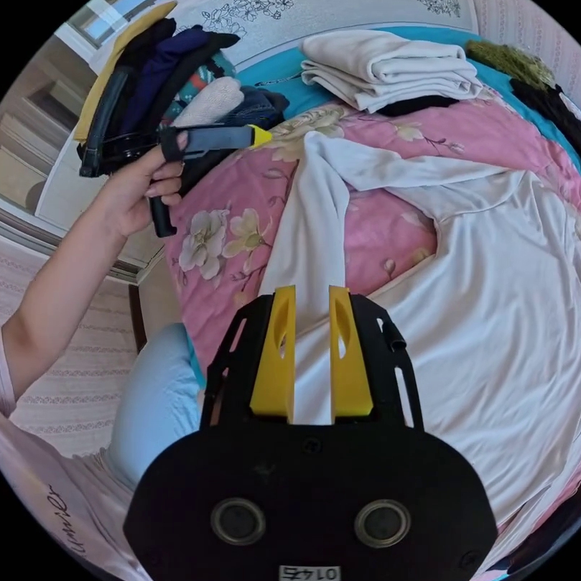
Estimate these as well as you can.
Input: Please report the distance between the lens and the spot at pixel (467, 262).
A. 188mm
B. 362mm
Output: A
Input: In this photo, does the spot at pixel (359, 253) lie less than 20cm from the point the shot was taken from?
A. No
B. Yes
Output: A
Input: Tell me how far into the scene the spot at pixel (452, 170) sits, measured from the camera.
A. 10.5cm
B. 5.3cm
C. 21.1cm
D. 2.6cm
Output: C
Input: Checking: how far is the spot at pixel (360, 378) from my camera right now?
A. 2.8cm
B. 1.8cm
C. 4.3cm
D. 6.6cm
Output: D
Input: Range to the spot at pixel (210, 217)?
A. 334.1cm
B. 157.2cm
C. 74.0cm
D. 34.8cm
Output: D
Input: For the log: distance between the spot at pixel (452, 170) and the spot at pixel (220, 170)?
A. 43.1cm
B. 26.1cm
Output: A
